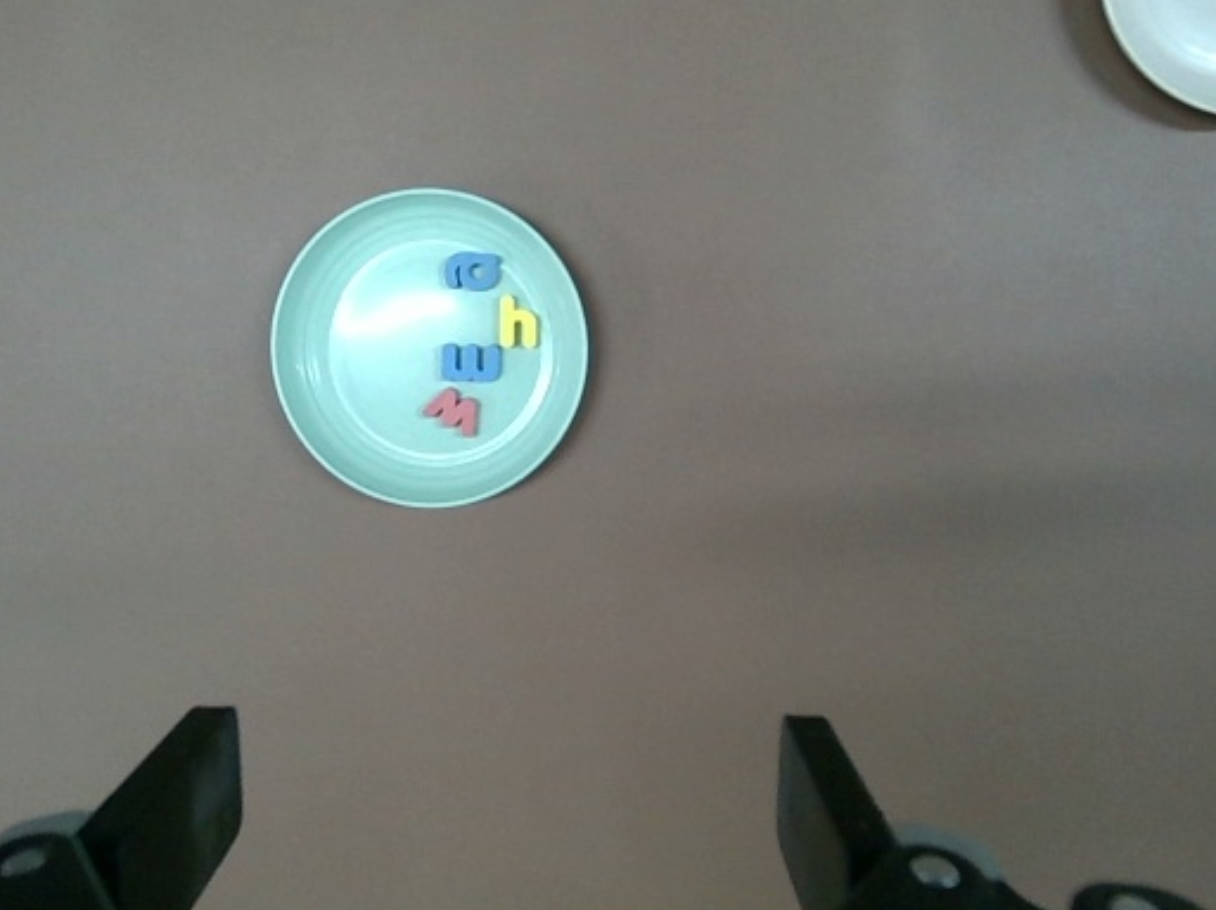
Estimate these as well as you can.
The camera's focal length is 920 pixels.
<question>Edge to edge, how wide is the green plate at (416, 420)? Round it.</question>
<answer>8 in</answer>
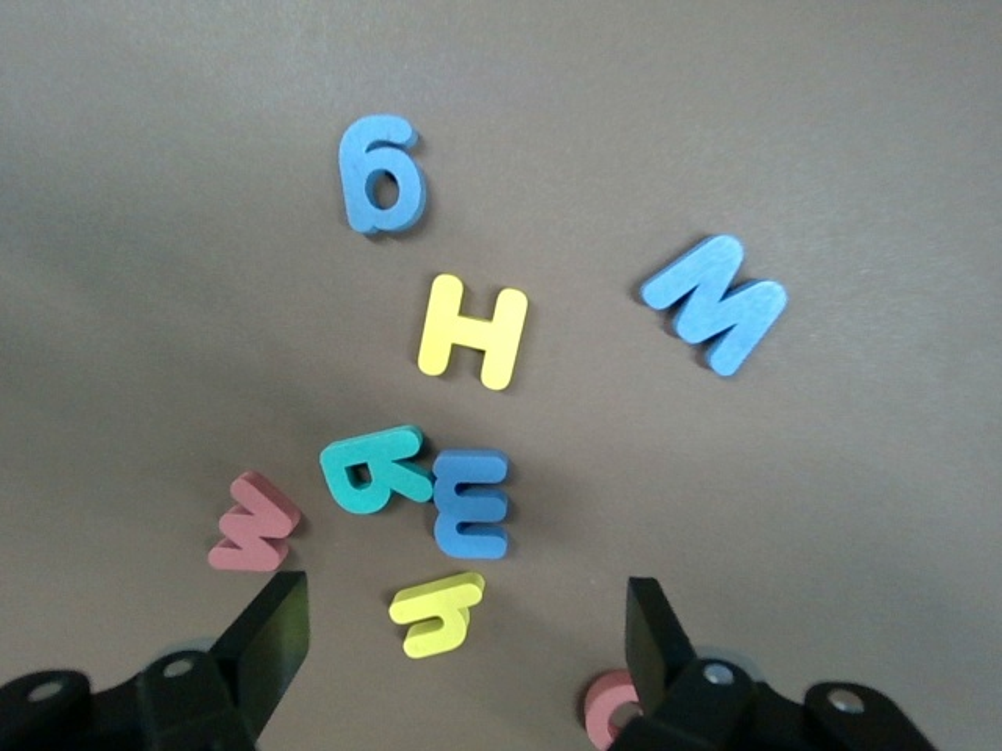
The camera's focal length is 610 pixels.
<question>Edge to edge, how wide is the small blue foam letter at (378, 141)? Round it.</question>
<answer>1 in</answer>
